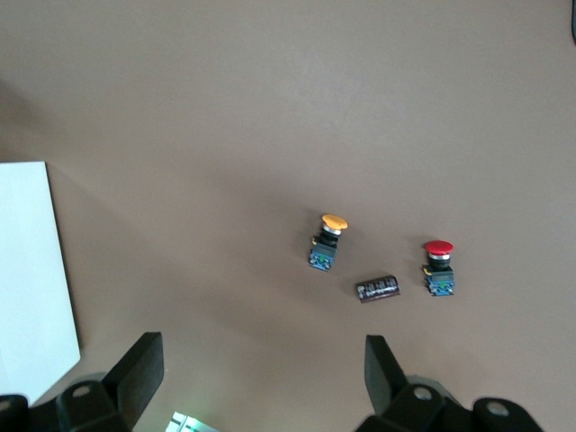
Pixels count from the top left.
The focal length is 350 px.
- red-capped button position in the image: (440, 268)
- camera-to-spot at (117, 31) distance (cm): 49.9
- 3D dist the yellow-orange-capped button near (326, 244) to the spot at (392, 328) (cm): 18.8
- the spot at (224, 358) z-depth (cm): 60.7
